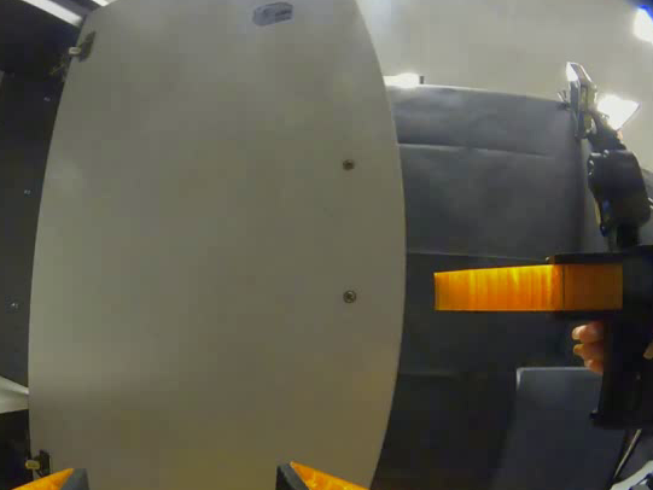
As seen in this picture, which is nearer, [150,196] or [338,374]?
[338,374]

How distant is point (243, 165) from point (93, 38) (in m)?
0.35

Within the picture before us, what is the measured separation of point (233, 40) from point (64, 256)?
12.21 inches

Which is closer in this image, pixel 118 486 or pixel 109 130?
pixel 118 486

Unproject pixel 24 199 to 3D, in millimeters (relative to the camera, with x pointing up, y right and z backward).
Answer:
(79, -366, -372)

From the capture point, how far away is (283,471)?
0.12 metres

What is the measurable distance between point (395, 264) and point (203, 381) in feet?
0.57

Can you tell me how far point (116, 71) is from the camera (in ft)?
1.18

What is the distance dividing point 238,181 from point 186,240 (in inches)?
2.74

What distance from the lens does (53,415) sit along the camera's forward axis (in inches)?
11.47

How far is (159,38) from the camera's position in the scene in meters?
0.35

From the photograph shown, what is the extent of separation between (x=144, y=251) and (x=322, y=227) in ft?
0.52

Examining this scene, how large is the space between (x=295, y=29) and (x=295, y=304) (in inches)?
11.02

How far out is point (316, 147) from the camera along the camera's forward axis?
0.29 metres

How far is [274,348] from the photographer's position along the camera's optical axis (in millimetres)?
264

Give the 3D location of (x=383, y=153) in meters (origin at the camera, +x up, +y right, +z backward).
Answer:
(0.074, 0.045, -0.275)

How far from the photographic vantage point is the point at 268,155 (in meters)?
0.30

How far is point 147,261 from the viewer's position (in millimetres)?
303

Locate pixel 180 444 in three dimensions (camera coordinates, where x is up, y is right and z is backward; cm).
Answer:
(-18.6, -10.7, -25.9)

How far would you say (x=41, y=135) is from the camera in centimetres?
38.7
